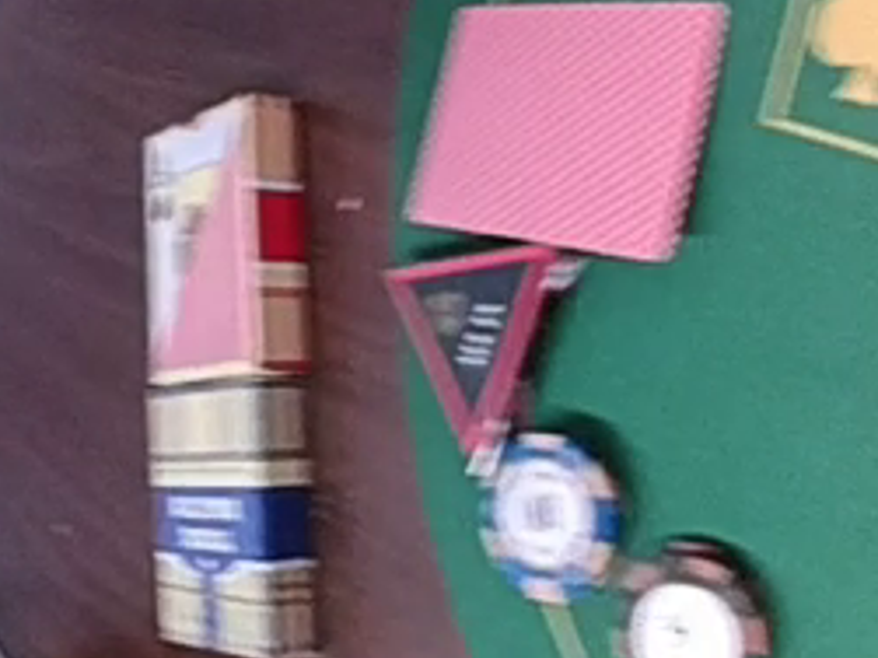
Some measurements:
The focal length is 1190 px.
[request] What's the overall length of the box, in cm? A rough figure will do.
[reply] 18 centimetres
